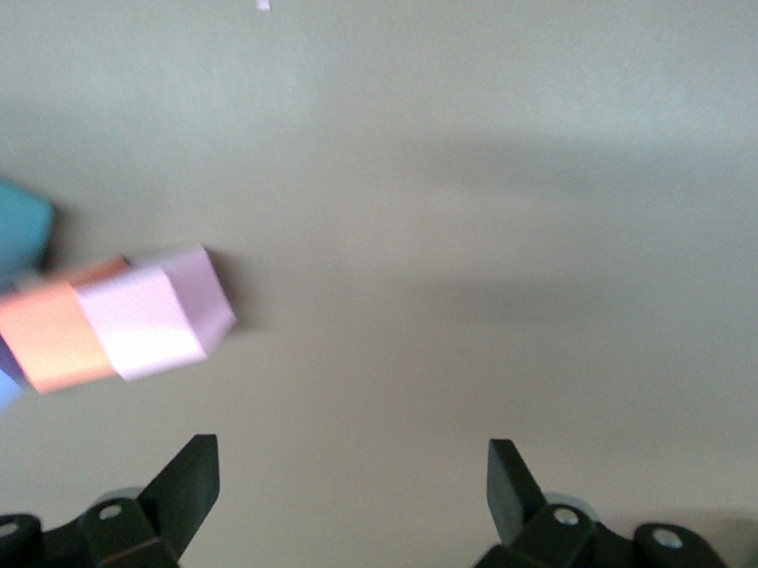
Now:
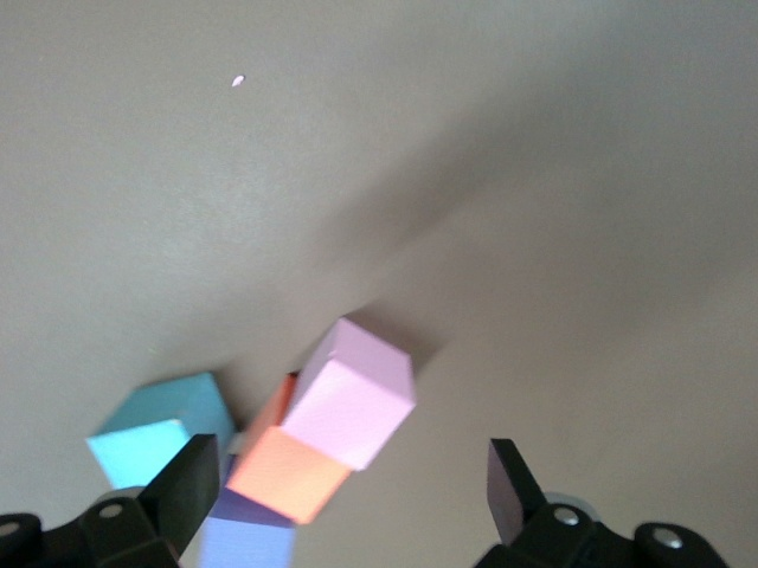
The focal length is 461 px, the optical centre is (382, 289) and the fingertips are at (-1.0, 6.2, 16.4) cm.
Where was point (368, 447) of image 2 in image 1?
[140, 364]
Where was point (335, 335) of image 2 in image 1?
[186, 255]
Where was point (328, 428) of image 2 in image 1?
[120, 325]
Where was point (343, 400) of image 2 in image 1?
[150, 311]
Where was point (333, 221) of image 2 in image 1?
[253, 169]
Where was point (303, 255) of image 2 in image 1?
[209, 175]
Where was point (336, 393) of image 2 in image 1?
[149, 302]
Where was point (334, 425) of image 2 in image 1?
[126, 325]
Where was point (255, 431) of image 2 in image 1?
[53, 282]
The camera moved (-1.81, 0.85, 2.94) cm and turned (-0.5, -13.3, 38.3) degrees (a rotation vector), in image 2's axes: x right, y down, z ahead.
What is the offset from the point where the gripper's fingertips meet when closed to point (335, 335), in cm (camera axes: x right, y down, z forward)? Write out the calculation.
Same point in image 1: (186, 255)
Lens distortion: small
Without the rotation = (186, 255) rotated by (0.5, 13.3, -38.3) degrees = (314, 341)
Parallax in x = 314 - 335 = -21 px
Pixels from centre = 314 - 382 = -68 px
Depth = (focal length * move right - pixels from centre * move ahead) / parallax = (461 * (-1.81) - (-68) * 2.94) / (-21) = (-834.41 - (-199.92)) / (-21) = -634.49 / (-21) = 30.2 cm
Right of the camera = (x - centre x) * depth / focal length = (335 - 382) * 30.2 / 461 = -3.1 cm
Down from the camera = (y - centre y) * depth / focal length = (335 - 289) * 30.2 / 461 = 3.0 cm
Offset = (right, down, depth) - fingertips = (-3.1, 3.0, 30.2) - (-1.0, 6.2, 16.4) = (-2.1, -3.2, 13.8) cm
If I closed now, would that point be between the fingertips? no
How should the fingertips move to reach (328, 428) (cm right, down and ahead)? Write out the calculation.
Same point in image 1: (120, 325)
Lens distortion: small, but there's too little parallax to triangulate reliably
Estimated depth: about 28.2 cm
Right of the camera = (x - centre x) * depth / focal length = (328 - 382) * 28.2 / 461 = -3.3 cm
Down from the camera = (y - centre y) * depth / focal length = (428 - 289) * 28.2 / 461 = 8.5 cm
Offset = (right, down, depth) - fingertips = (-3.3, 8.5, 28.2) - (-1.0, 6.2, 16.4) = (-2.3, 2.3, 11.8) cm
If I closed now, would that point be between the fingertips? no
